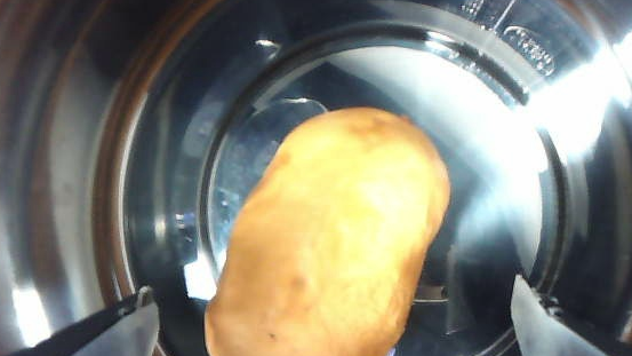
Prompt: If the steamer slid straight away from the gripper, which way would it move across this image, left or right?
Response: left

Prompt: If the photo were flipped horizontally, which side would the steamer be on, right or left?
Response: right

